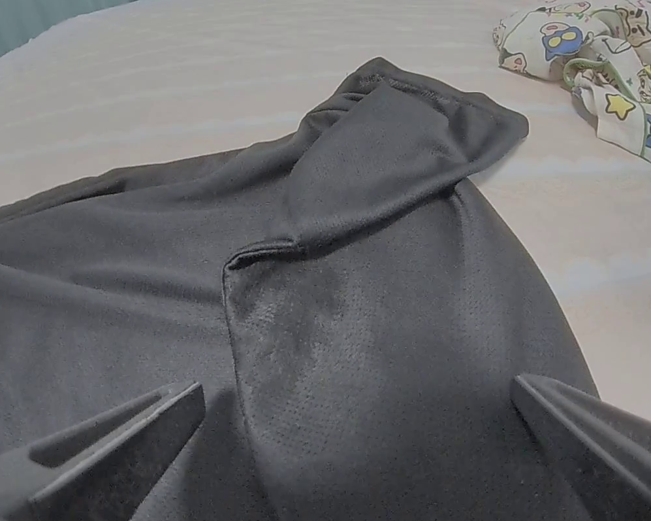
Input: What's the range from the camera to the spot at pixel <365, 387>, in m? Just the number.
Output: 0.105
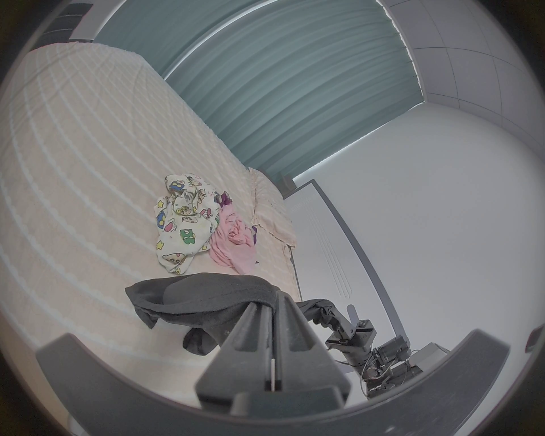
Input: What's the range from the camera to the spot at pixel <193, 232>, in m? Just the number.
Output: 0.371
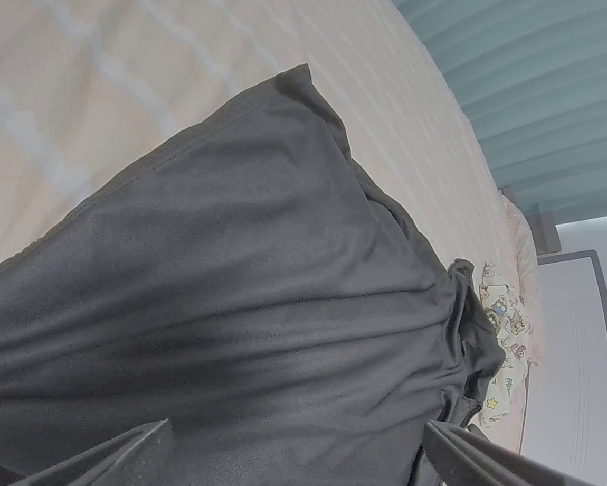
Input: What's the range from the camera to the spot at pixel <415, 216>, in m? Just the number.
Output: 0.388
